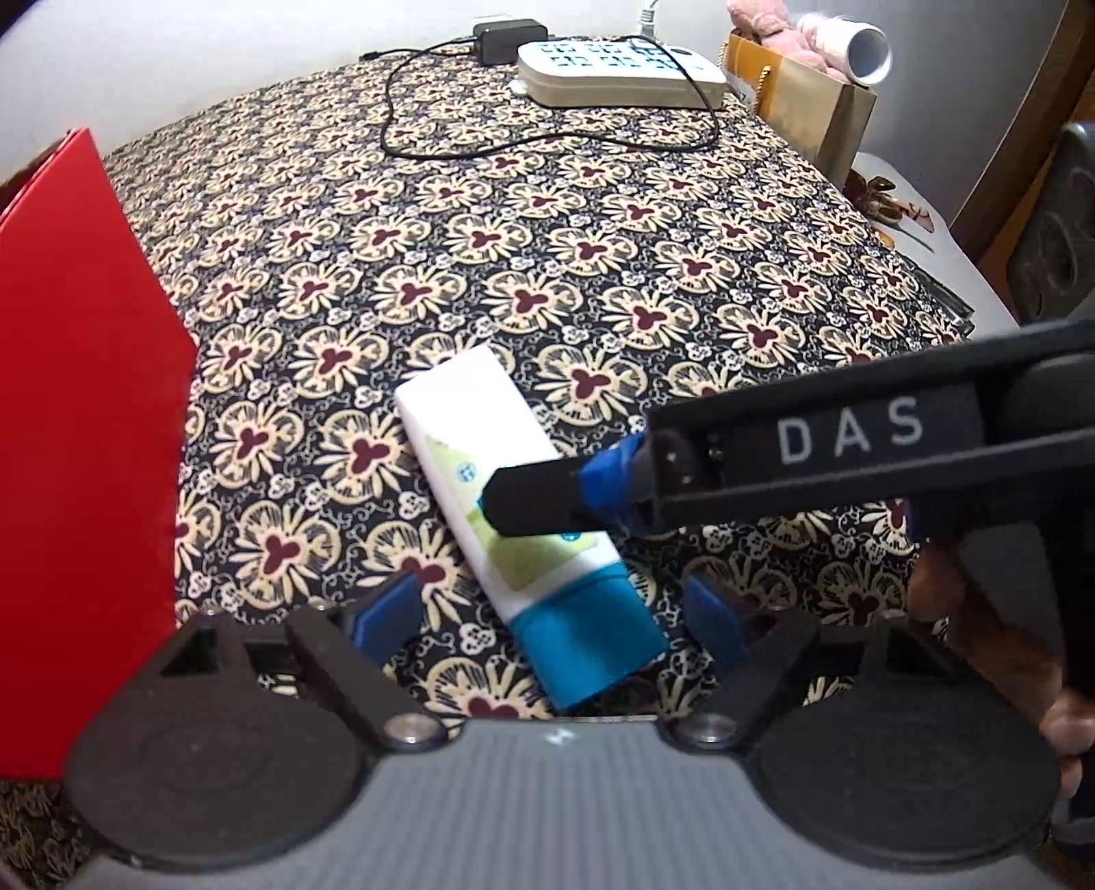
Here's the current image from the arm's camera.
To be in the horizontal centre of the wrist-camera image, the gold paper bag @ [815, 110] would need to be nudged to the left.
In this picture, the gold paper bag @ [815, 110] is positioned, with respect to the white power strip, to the right.
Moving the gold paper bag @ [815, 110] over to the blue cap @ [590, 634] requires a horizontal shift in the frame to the left.
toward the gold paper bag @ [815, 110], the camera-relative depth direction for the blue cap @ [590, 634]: farther
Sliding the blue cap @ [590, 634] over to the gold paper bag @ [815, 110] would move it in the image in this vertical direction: up.
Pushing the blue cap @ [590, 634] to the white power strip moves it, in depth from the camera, farther
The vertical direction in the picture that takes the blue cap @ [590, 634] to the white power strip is up.
